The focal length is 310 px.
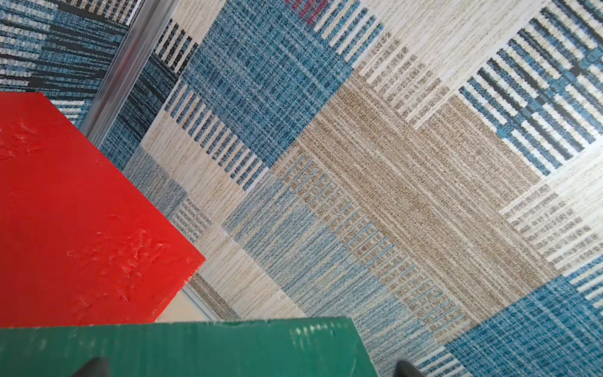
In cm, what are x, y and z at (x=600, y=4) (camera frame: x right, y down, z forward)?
(33.0, -19.2, 41.4)

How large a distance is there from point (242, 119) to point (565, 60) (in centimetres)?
42.1

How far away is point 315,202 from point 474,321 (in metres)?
0.304

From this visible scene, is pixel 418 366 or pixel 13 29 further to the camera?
pixel 418 366

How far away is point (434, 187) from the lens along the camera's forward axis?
487 mm

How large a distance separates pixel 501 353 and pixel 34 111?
75.2 cm

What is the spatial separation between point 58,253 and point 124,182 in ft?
0.465

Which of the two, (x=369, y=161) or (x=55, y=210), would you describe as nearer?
(x=55, y=210)

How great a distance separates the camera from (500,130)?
45.8 centimetres

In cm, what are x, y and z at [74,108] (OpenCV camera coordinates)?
(-38.1, -12.7, 46.7)

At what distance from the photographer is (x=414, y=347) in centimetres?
55.5

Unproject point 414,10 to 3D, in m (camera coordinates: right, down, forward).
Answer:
(0.142, -0.216, 0.439)

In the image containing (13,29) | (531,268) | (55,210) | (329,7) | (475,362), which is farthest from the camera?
(475,362)

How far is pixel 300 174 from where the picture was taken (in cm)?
51.7

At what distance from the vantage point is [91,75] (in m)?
0.457

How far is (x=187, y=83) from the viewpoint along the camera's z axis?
1.679 feet

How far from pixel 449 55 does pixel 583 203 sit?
0.252 m

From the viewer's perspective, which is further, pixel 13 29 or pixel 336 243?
pixel 336 243

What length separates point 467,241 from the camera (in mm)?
499

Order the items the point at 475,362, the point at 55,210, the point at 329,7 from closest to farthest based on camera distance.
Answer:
1. the point at 55,210
2. the point at 329,7
3. the point at 475,362

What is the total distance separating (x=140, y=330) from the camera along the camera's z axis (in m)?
0.104

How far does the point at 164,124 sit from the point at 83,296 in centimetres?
36.1

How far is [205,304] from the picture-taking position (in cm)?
50.3
